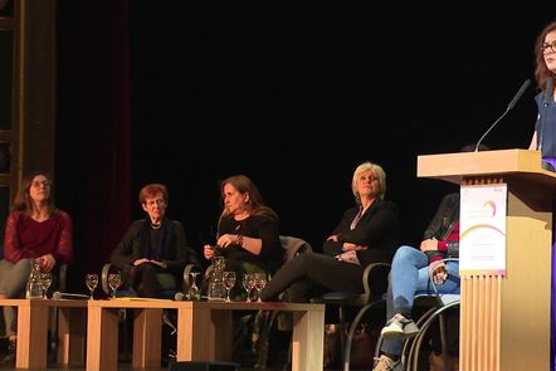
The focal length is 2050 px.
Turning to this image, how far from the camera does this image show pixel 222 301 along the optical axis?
8.39 m

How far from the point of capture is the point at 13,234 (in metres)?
10.6

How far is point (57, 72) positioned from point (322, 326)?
4.41 m

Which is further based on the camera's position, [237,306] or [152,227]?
[152,227]

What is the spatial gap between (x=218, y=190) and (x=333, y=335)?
9.60 ft

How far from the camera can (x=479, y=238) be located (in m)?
6.49

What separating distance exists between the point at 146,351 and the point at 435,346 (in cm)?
133

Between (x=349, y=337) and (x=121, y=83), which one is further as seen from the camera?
(x=121, y=83)

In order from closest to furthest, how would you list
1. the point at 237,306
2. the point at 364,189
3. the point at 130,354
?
the point at 237,306 < the point at 364,189 < the point at 130,354

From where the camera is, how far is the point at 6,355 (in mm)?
11118

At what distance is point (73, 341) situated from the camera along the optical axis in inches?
385

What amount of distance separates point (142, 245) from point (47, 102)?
2.09m

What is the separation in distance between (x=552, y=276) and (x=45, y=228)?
14.1ft

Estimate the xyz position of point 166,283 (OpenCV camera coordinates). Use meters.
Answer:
(-0.56, 0.49, 10.27)

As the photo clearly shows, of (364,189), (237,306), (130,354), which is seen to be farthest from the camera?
(130,354)

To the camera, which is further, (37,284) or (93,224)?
(93,224)

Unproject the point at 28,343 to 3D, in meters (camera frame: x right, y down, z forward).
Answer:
(-1.08, 0.69, 8.85)

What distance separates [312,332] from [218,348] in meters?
0.46

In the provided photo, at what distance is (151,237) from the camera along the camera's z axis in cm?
1052

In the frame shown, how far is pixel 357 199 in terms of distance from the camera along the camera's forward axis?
981 centimetres

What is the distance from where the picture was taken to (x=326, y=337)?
32.4ft

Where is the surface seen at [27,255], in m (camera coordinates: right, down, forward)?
(-1.28, 0.36, 10.48)

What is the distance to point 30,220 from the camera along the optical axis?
10704mm
